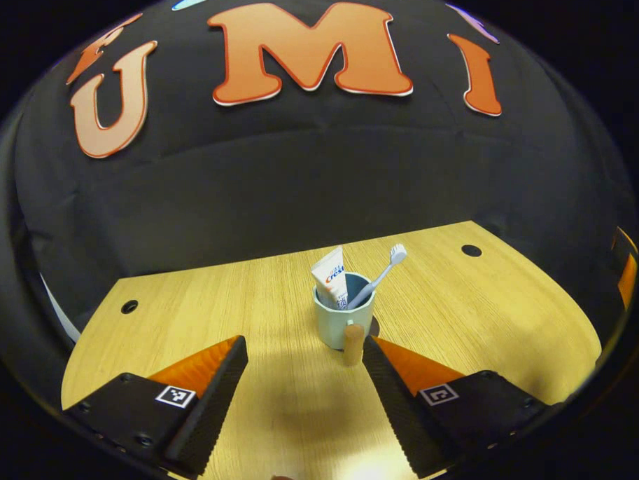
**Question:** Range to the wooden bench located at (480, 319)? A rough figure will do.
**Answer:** 29 centimeters

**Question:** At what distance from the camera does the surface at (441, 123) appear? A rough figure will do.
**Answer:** 35 centimeters

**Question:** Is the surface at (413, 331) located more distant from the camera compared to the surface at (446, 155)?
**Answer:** no

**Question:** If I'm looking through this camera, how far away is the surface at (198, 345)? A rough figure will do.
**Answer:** 29 centimeters

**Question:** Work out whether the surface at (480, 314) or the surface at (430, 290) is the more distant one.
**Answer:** the surface at (430, 290)

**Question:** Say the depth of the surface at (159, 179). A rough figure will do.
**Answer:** 33 centimeters

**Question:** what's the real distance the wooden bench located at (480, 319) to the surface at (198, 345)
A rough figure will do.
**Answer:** 48 centimeters

